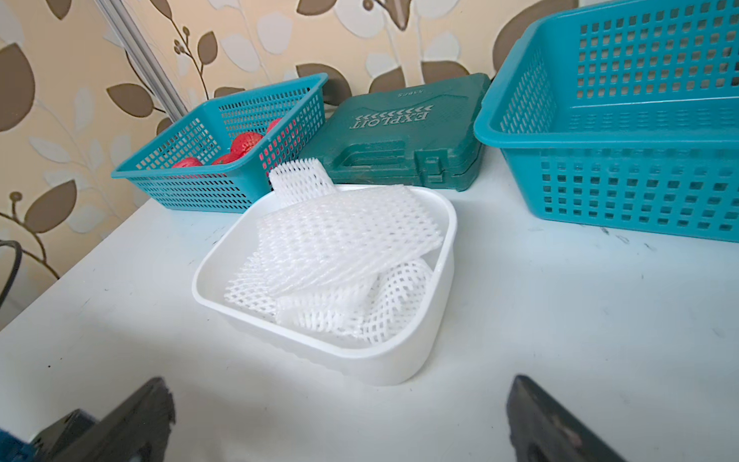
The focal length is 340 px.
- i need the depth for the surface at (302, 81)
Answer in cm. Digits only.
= 56.3
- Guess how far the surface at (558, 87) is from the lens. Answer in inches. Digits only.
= 17.1
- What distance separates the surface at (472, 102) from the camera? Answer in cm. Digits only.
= 42.1
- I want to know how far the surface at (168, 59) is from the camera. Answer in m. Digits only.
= 0.691
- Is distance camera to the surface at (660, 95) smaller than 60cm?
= yes
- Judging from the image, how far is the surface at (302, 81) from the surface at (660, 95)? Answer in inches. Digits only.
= 18.8
